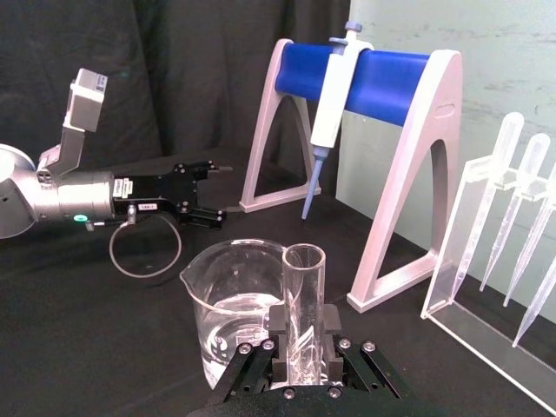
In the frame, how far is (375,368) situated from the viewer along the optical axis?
0.409ft

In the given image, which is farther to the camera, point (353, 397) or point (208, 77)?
point (208, 77)

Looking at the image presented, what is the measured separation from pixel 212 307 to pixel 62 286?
0.965 ft

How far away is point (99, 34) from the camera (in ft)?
2.150

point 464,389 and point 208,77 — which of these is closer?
point 464,389

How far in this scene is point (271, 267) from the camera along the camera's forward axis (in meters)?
0.312

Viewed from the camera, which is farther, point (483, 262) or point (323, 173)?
point (323, 173)

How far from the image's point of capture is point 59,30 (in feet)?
2.055

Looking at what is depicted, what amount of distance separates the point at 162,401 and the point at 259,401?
0.834ft

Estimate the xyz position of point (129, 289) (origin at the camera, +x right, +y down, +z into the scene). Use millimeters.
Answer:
(-183, 100, 422)

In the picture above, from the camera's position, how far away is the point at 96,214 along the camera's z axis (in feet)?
1.277

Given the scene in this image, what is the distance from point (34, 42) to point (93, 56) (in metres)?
0.095

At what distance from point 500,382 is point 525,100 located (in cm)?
50.8

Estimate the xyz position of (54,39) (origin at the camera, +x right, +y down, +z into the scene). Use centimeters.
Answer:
(-41.4, -31.6, 62.9)

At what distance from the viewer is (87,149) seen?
0.741 meters

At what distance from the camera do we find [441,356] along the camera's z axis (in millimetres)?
341

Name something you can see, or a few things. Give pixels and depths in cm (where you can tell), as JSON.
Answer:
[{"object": "test tube", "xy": [304, 287], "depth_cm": 13.3}, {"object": "water-holding beaker", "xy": [232, 309]}]

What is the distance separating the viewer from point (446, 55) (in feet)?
0.993
